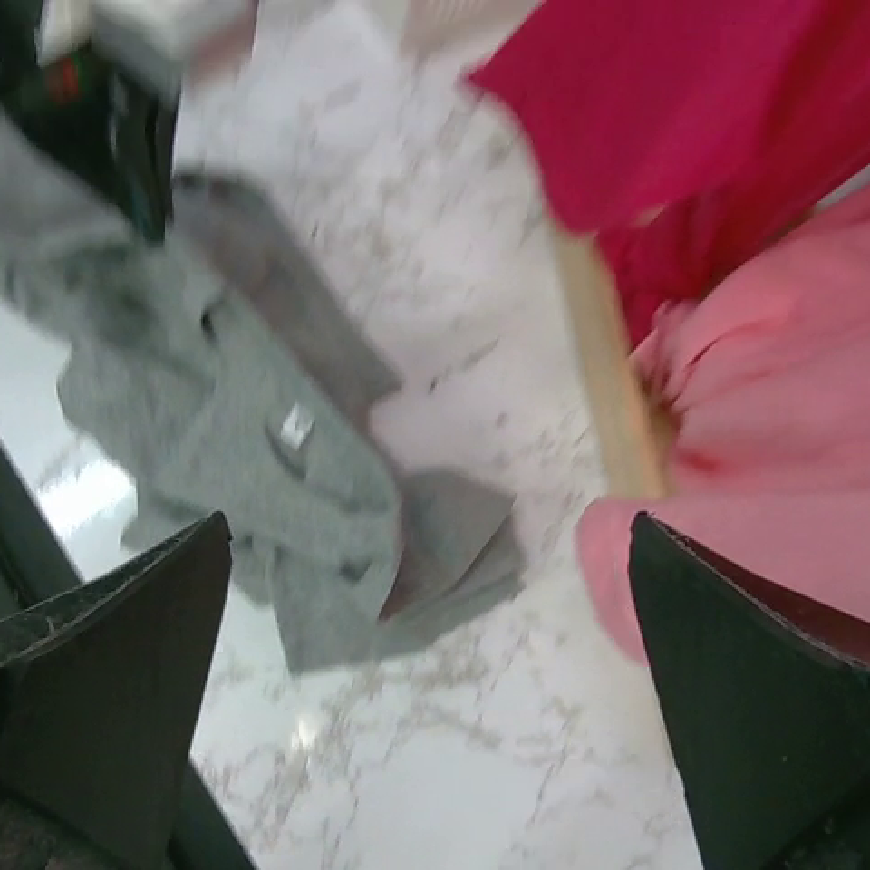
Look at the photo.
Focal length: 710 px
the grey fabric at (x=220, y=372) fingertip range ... 31.6cm
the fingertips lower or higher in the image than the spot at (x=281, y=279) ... lower
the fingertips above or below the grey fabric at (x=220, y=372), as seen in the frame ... below
